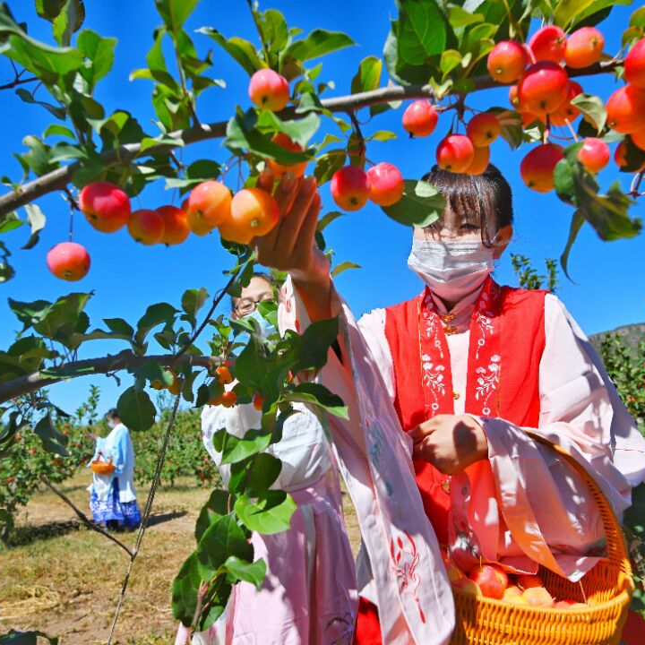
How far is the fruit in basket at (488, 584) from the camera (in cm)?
127.3
